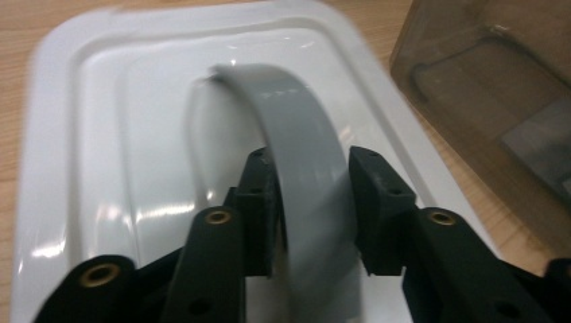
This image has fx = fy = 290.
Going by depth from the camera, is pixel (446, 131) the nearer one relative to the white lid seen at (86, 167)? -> Nope.
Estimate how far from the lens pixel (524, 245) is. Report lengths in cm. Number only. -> 13.5
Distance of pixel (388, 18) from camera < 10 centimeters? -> Nope.
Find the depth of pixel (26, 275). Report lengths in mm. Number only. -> 107
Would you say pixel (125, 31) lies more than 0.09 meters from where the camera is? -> Yep.
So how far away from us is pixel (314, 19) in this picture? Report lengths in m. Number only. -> 0.196
